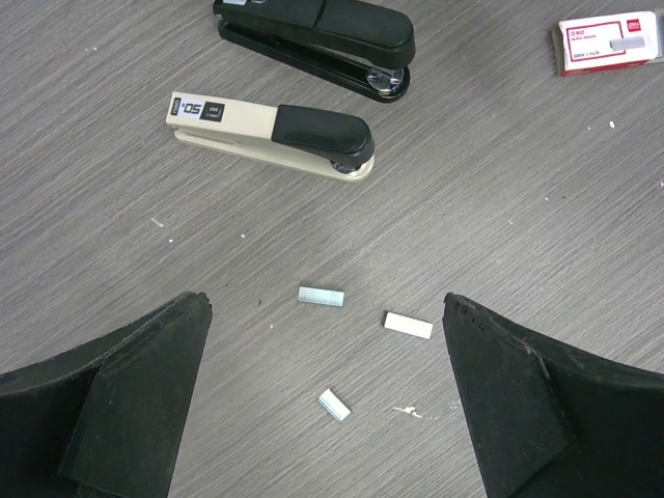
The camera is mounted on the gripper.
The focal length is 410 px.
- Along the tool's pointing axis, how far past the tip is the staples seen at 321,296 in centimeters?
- roughly 9.2 centimetres
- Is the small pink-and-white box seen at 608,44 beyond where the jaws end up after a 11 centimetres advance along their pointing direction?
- yes
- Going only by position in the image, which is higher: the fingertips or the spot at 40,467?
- the fingertips
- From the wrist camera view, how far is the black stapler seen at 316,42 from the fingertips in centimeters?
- roughly 20.1 centimetres
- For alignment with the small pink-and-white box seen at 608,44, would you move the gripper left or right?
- right
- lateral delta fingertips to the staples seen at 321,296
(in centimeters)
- left: 0.5 centimetres
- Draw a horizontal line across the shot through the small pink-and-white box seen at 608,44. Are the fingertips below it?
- yes
